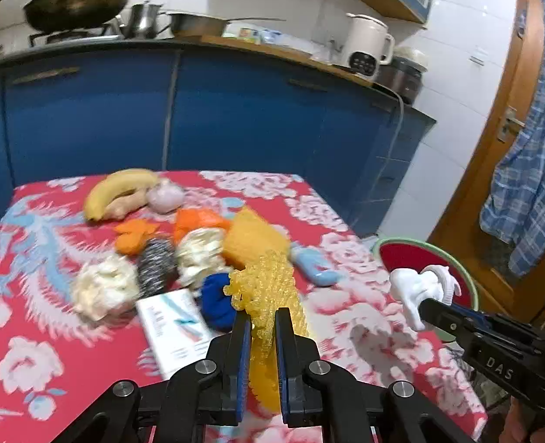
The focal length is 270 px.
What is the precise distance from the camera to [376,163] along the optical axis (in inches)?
43.69

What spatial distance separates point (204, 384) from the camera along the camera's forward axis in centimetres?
6.4

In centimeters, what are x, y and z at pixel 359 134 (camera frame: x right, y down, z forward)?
(32.4, -32.9, 93.1)

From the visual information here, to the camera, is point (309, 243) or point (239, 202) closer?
point (309, 243)

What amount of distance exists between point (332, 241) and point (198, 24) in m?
0.734

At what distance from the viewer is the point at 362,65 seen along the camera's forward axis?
873 millimetres

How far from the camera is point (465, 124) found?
3.339 feet

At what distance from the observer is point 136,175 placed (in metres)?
0.374

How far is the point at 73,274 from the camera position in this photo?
0.761 feet

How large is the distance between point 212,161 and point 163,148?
0.454ft

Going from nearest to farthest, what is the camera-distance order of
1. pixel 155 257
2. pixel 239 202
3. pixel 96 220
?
pixel 155 257
pixel 96 220
pixel 239 202

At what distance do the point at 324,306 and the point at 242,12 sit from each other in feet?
3.767

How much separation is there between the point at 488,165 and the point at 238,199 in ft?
3.903

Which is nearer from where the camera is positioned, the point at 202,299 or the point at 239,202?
the point at 202,299

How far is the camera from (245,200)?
0.442 metres

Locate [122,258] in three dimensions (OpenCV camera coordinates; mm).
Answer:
(-136, 31, 215)

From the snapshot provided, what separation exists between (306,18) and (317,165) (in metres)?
0.799

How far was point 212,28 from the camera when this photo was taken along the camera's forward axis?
2.170 feet

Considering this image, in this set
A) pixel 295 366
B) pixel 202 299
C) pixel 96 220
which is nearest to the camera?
pixel 295 366

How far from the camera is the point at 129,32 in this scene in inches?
24.62

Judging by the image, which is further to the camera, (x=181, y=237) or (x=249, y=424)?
(x=181, y=237)

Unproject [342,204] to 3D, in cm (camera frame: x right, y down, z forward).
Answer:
(29.9, -7.7, 113.6)

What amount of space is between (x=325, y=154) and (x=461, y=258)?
0.899 m
